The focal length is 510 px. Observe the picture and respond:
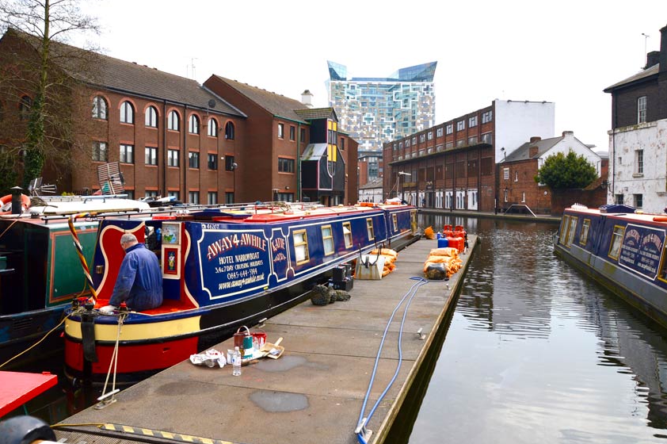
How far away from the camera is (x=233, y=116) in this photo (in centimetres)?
3647

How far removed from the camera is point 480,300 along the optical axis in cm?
1492

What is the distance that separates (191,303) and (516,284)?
491 inches

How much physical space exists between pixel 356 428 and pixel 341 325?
433 centimetres

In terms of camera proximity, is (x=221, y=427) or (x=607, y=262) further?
(x=607, y=262)

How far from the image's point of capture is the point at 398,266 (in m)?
17.6

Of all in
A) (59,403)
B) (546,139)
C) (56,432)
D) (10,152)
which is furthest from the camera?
(546,139)

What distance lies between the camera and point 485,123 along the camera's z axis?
60.3 m

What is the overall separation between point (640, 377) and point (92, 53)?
23.8 meters

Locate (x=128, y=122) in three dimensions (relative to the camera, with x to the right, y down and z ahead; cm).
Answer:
(-1135, -551, 2840)

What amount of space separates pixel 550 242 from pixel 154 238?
26355 millimetres

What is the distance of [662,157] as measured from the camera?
31.6 metres

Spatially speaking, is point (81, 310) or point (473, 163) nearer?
point (81, 310)

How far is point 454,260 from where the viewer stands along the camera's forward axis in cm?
1669

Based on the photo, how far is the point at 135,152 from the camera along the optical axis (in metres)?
28.6

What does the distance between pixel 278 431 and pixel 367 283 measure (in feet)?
29.6

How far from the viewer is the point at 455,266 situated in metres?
16.4

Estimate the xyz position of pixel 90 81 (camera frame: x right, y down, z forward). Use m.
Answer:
(-11.80, -6.83, 24.89)

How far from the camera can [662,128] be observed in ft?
104

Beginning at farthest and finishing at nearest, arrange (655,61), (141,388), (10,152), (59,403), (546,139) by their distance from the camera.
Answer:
(546,139) → (655,61) → (10,152) → (59,403) → (141,388)

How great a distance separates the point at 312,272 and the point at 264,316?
9.36ft

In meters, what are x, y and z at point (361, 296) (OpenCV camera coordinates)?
(0.66, 1.76, 12.13)
